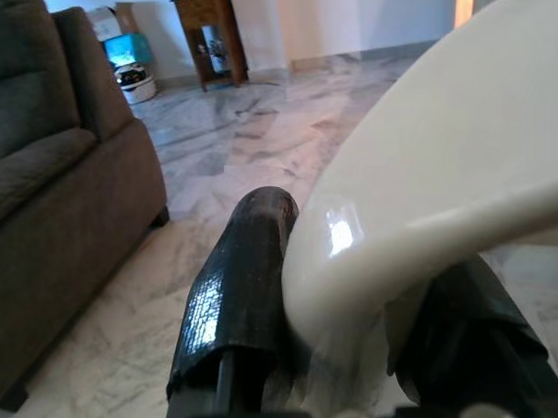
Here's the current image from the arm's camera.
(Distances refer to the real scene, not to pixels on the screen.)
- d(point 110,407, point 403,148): 45 inches
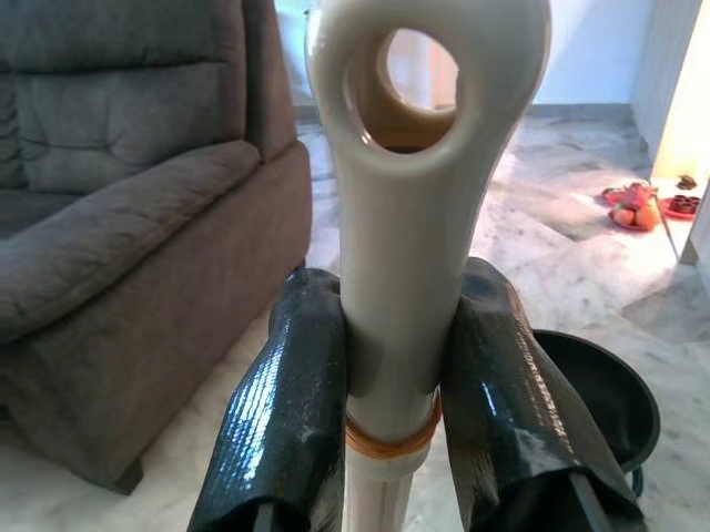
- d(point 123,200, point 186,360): 14 inches
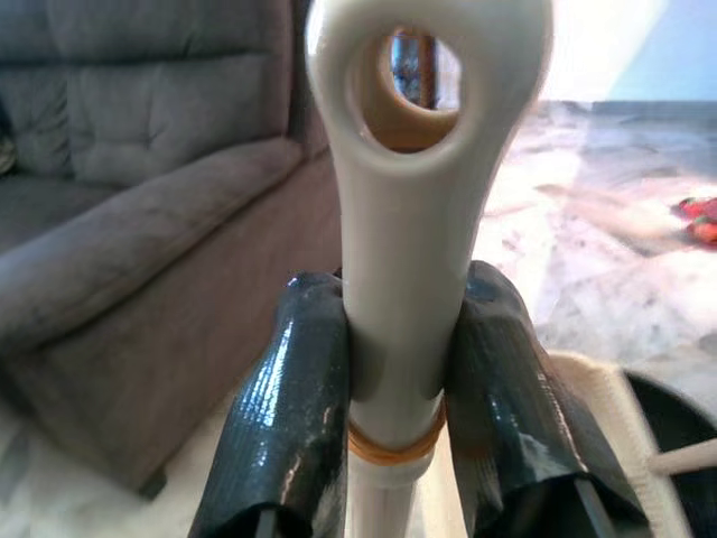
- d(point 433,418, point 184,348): 33 inches
